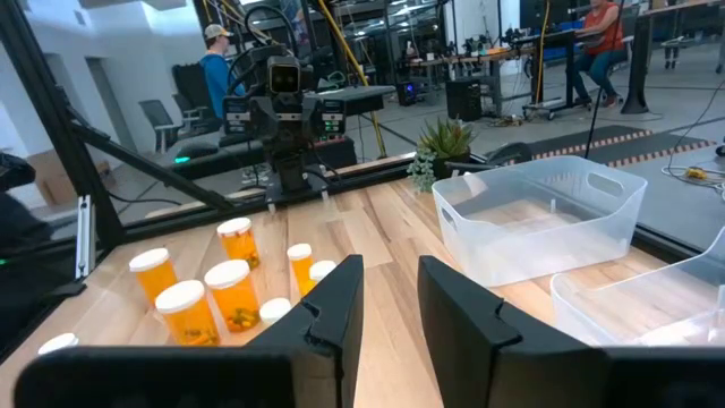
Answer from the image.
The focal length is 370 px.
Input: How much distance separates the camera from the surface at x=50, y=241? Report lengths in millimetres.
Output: The camera is 705 millimeters from the surface at x=50, y=241.
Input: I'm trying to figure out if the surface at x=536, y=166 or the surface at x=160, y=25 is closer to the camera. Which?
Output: The surface at x=536, y=166, it seems.
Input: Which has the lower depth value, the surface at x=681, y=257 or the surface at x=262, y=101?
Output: The nearer one is the surface at x=681, y=257.
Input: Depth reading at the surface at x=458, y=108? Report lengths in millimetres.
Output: 4782 millimeters, roughly.
